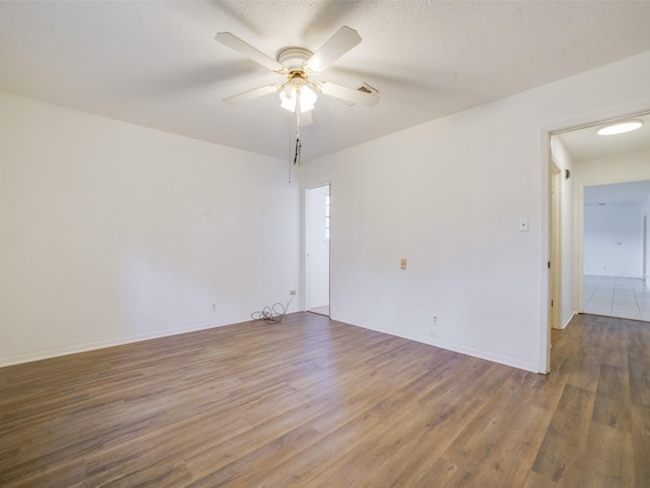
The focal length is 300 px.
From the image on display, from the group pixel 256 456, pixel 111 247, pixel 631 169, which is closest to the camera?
pixel 256 456

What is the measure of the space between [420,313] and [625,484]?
2115 mm

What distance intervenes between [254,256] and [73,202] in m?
2.17

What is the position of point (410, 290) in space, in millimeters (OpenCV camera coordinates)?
(1030, 564, 3543)

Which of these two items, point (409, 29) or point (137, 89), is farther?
point (137, 89)

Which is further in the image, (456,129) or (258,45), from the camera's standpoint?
(456,129)

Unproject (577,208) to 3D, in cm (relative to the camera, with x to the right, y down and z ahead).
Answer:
(411, -57, 471)

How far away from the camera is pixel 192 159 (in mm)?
4015

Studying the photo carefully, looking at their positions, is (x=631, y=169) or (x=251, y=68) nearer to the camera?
(x=251, y=68)

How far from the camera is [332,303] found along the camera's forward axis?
4552 mm

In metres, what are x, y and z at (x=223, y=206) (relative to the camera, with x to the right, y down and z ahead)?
(-1.44, -0.53, 4.30)

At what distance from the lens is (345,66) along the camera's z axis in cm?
232

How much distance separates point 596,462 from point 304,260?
411 centimetres

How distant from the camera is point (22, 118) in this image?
2.95m

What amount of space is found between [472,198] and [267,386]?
8.53 ft

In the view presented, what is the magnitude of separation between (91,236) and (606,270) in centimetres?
1391

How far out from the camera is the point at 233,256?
440cm

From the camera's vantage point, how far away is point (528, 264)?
2611 millimetres

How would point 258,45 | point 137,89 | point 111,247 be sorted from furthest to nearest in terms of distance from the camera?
1. point 111,247
2. point 137,89
3. point 258,45

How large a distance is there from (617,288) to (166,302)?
385 inches

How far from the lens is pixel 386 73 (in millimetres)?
2406

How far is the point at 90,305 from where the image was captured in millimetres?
3287

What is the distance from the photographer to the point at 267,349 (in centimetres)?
327
